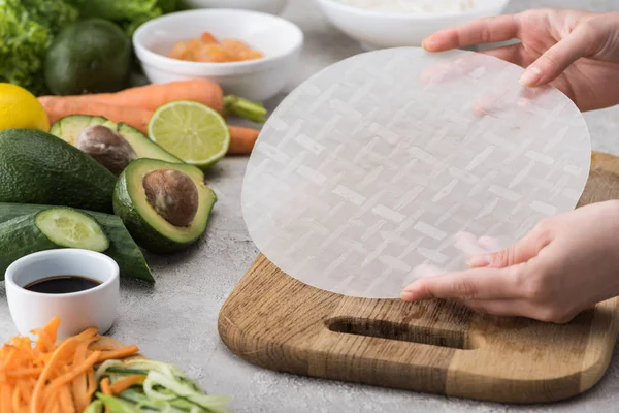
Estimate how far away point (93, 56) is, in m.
2.568
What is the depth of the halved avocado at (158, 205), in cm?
178.2
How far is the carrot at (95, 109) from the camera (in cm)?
240.8
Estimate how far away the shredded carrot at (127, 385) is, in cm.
131.8
